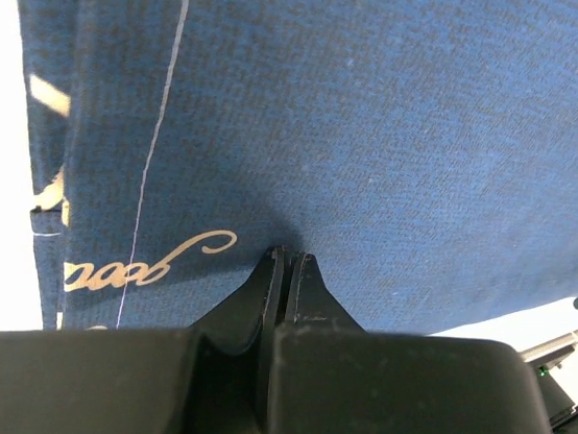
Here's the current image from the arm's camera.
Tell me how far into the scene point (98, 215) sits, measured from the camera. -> 10 cm.
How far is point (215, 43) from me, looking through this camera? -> 9 cm.
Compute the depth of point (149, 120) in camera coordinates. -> 9 cm.
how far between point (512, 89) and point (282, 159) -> 9 cm.
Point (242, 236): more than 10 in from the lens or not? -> No.
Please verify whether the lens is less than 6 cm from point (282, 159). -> No.
